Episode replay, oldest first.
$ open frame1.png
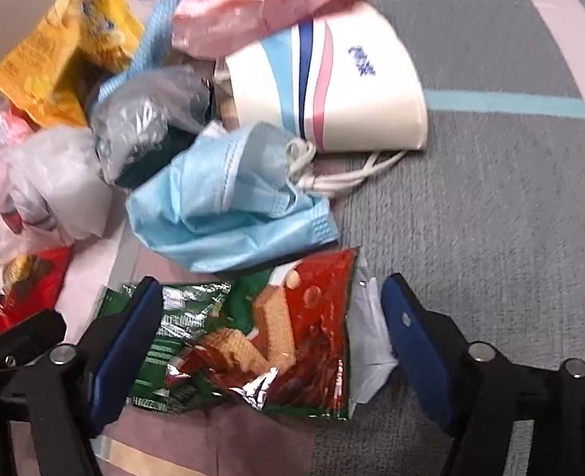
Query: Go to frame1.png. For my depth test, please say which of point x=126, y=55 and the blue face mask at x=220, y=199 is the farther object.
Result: Farther: point x=126, y=55
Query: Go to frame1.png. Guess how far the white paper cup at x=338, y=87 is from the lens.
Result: Looks like 15.3 cm.
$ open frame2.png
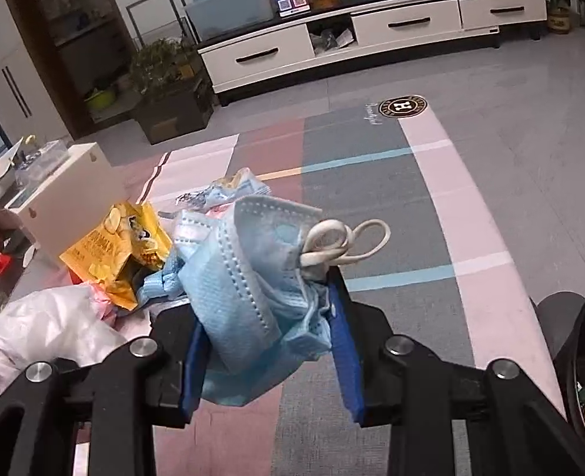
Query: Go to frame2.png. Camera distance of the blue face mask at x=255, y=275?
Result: 9.7 cm.
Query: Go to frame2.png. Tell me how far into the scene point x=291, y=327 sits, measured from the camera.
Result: The camera is 10.5 cm from point x=291, y=327.
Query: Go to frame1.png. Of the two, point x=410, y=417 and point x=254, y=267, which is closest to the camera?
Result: Point x=410, y=417 is nearer the lens.
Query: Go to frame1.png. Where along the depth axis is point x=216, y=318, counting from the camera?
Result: 13.3 cm from the camera.
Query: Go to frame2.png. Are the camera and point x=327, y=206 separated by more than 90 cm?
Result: no
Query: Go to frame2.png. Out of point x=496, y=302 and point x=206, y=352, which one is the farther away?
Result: Point x=496, y=302 is farther.
